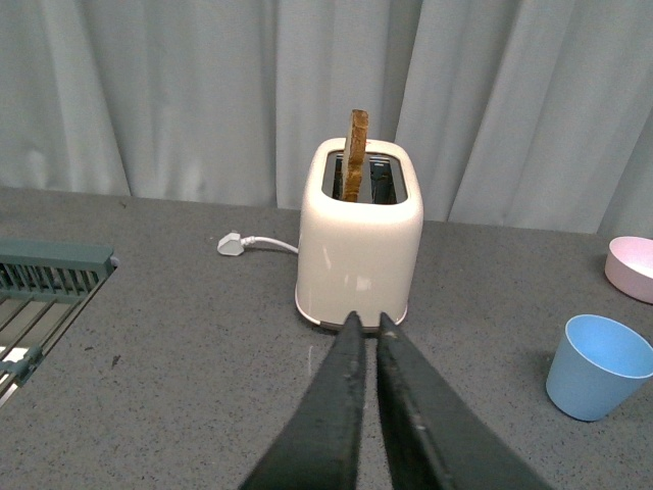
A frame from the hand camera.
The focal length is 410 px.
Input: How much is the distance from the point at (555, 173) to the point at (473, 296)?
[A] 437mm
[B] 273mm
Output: B
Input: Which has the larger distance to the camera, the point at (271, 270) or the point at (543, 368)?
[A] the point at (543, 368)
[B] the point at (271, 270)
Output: B
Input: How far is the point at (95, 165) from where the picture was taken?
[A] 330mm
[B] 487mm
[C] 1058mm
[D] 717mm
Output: D
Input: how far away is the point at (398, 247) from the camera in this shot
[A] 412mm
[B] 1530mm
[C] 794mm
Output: A
